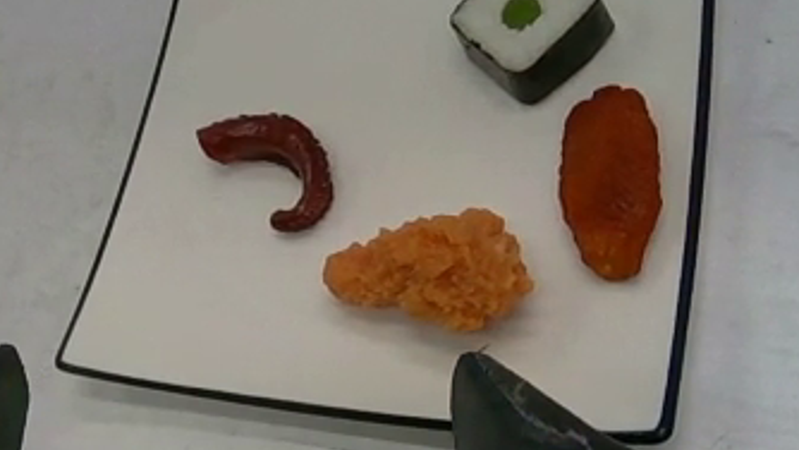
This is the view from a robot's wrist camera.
Along the tool's pointing axis, how far past the tip is the dark-red curved sausage? I need it in inches.
7.1 inches

Looking at the image, does the white plate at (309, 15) sit to the right of the end effector? (Y/N)
Y

I'm aiming for the orange nugget at (613, 195): left or right from here?
right

